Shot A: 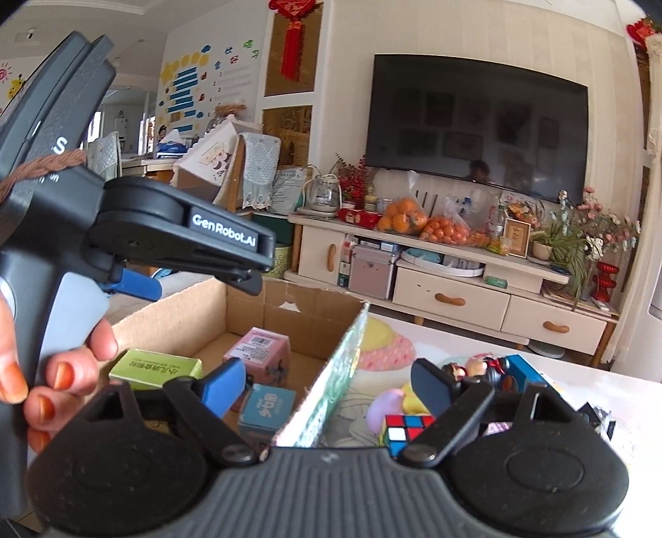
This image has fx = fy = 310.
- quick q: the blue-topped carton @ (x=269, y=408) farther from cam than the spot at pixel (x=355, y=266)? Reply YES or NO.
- NO
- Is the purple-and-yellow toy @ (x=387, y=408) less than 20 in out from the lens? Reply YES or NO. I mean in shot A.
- YES
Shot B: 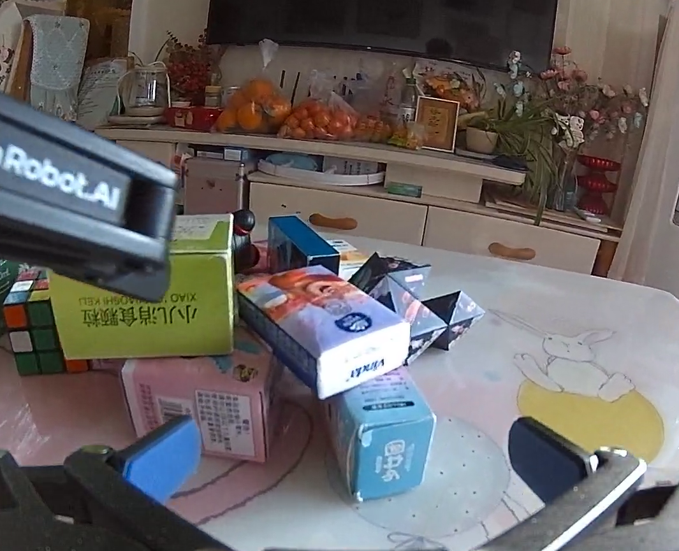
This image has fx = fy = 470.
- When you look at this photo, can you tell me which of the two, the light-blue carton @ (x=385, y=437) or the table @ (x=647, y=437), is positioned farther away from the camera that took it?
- The table
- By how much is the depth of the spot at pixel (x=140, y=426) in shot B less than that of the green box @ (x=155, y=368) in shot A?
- 1.4 in
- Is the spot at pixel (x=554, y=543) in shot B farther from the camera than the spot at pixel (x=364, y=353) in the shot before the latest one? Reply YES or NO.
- NO
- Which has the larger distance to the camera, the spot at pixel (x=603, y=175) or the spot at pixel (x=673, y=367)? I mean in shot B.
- The spot at pixel (x=603, y=175)
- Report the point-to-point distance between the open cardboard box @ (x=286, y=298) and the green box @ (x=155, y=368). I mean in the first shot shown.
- ~7.4 in
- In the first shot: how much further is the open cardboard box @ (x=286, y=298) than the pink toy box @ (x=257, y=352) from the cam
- ~4.1 in
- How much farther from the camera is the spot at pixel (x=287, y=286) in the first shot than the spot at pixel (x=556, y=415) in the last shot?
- 5.2 in
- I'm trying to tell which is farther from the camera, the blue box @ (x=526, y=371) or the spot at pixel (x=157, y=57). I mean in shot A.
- The spot at pixel (x=157, y=57)
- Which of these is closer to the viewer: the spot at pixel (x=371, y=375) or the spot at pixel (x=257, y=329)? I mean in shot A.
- The spot at pixel (x=257, y=329)
